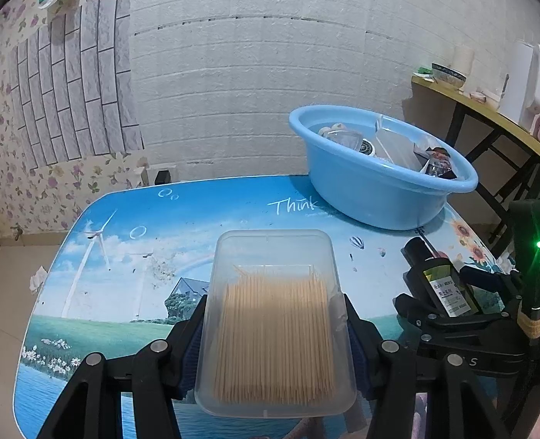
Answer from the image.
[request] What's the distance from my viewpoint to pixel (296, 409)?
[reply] About 6.7cm
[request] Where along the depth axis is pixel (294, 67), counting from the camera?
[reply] About 57.5cm
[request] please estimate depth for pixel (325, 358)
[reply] About 8.1cm
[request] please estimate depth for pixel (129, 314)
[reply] About 15.8cm
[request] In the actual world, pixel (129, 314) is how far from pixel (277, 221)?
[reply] About 17.4cm
